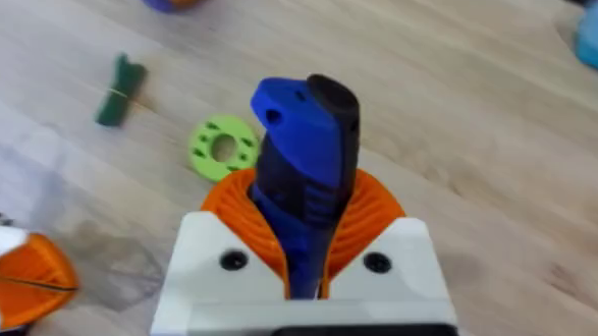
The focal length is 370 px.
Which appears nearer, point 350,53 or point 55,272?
point 55,272

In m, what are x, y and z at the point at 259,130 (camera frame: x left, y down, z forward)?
(0.054, -0.051, 0.504)

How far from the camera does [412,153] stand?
0.488 meters

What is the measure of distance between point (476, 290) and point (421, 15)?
1.227ft

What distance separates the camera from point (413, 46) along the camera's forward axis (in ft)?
1.703

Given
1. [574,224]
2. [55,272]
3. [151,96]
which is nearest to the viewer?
[55,272]

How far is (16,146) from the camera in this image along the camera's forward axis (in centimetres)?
52.1

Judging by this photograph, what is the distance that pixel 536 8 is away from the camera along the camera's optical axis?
1.710 feet

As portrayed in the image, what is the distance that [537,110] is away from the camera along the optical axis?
49.1 cm

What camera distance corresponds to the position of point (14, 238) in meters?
0.310

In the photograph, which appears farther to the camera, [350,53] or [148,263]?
[350,53]

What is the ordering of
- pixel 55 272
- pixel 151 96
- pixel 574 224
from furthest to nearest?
pixel 151 96 → pixel 574 224 → pixel 55 272

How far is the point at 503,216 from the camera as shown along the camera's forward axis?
1.527ft

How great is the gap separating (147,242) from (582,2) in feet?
2.258

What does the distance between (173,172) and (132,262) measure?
0.125m

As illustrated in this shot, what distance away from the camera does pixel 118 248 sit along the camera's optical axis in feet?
1.585

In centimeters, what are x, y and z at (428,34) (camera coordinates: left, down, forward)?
(-18.2, -18.9, 52.2)

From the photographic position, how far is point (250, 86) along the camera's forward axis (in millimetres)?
519

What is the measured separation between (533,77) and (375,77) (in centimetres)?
21.0

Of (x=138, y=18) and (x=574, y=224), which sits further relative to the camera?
(x=138, y=18)

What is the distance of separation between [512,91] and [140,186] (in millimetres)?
515

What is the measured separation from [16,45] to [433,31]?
0.618 m

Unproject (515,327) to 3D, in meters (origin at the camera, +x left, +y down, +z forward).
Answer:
(-0.251, 0.185, 0.438)
